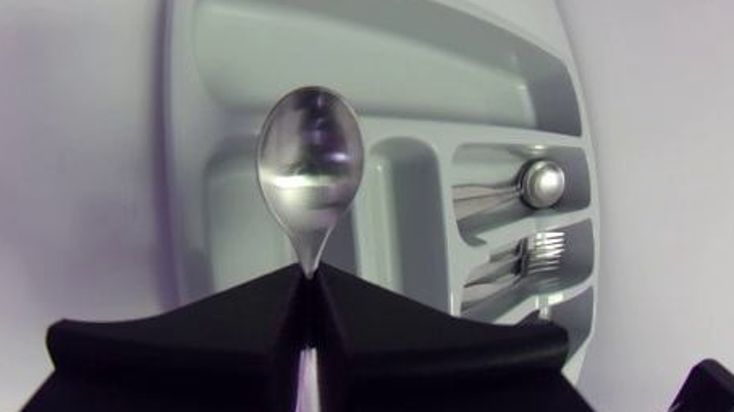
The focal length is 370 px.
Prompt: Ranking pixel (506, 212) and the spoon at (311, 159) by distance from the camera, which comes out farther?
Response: Probably pixel (506, 212).

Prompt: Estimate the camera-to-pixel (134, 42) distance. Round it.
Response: I'd say 13 centimetres.

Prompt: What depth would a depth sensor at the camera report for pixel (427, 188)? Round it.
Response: Pixel (427, 188) sits about 18 centimetres away.

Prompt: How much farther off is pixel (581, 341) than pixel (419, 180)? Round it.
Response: Something like 12 centimetres.

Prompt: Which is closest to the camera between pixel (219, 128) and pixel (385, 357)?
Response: Pixel (385, 357).

